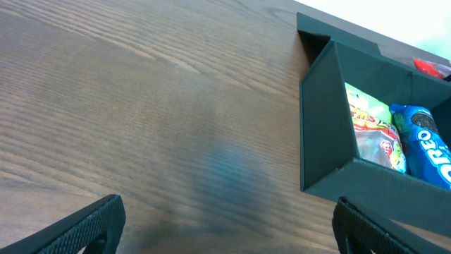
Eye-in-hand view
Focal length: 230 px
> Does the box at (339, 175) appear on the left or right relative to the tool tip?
The box at (339, 175)? right.
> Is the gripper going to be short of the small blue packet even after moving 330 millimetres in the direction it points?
No.
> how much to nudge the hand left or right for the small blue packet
Something like 243 millimetres right.
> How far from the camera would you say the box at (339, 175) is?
About 201 millimetres from the camera.
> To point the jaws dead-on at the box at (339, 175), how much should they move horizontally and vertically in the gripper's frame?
Go 99 millimetres right and 54 millimetres down.
